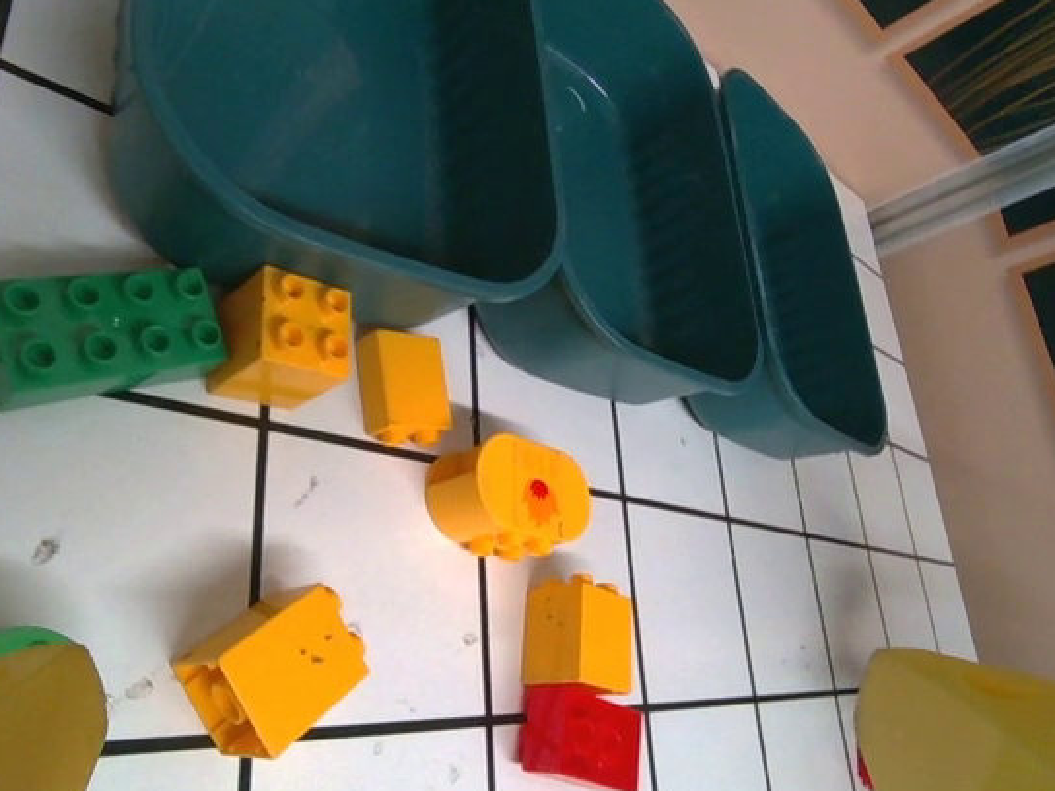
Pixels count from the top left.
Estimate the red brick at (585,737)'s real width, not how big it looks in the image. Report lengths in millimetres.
33 millimetres.

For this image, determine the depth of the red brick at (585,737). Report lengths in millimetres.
293 millimetres.

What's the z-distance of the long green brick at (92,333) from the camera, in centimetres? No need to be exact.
21 centimetres.

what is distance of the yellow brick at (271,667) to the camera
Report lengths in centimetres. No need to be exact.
21 centimetres.

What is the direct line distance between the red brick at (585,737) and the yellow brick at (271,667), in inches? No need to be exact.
6 inches.

